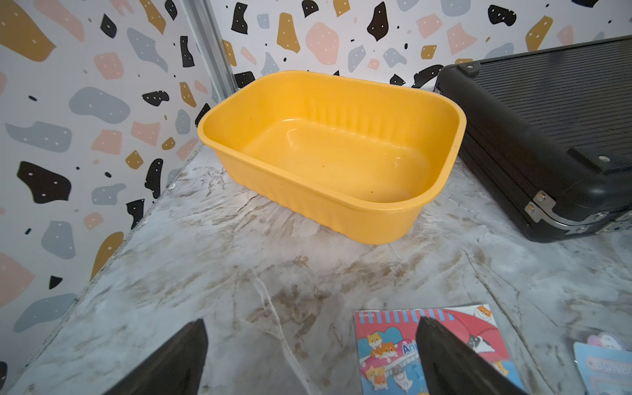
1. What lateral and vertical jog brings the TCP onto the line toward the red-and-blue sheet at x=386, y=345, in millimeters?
51 millimetres right and 60 millimetres down
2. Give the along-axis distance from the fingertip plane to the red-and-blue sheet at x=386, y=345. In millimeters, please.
Around 33 millimetres
